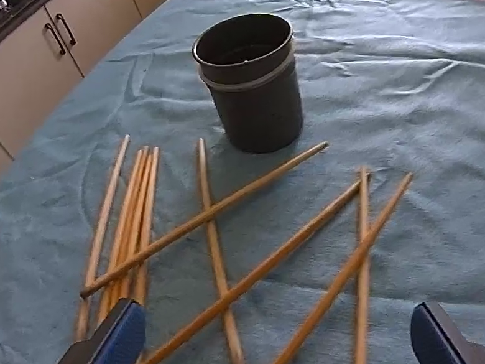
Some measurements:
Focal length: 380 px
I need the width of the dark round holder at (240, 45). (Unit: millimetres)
Approximately 71mm.
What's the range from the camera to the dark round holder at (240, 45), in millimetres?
Approximately 322mm.
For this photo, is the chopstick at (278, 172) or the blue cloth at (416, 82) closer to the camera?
The chopstick.
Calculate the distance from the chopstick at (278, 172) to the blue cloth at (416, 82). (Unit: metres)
Approximately 0.183m.
